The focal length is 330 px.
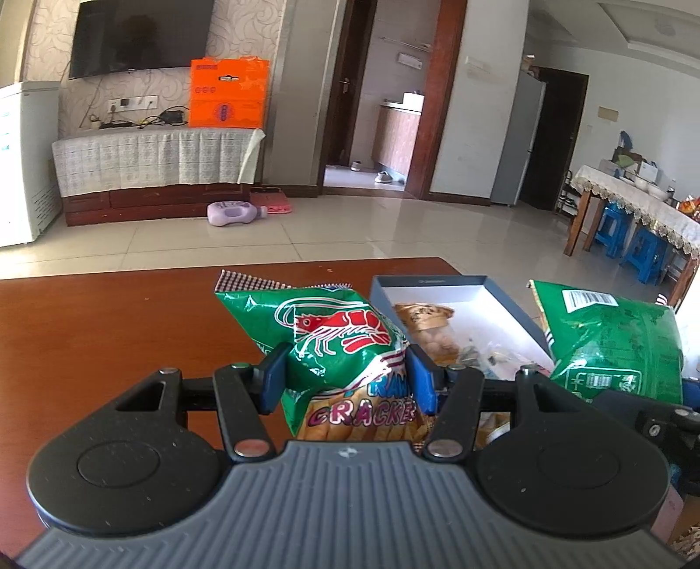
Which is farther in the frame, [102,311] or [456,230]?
[456,230]

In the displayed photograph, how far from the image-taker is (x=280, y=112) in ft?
6.306

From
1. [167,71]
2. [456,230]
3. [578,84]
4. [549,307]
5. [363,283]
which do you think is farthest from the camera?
[578,84]

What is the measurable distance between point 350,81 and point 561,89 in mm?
3101

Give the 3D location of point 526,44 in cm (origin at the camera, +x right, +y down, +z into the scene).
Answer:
(273.0, -356.6, 362.0)

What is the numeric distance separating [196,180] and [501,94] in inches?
108.38

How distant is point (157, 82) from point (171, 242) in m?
1.104

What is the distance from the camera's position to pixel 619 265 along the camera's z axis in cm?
245.2

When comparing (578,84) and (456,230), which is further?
(578,84)

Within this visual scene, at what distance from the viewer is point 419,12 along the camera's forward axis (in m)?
2.938

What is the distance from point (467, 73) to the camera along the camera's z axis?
2307 millimetres

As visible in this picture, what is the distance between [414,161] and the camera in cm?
277.2

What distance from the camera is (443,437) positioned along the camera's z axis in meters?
0.066

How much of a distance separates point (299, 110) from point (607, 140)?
390.9 centimetres

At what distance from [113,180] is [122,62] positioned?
2.538 ft

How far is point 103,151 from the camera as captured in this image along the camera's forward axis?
126.5cm

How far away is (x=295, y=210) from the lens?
2030mm

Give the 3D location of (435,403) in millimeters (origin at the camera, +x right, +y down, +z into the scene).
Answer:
(28, 44, 101)

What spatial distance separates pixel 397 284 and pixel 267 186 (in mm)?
1969

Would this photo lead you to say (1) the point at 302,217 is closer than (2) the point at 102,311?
No

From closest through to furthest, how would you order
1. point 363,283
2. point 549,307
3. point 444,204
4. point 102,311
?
1. point 549,307
2. point 102,311
3. point 363,283
4. point 444,204

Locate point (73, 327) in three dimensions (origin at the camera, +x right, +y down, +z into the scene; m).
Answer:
(-0.308, 0.060, 0.261)

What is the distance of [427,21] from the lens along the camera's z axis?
302.6 cm
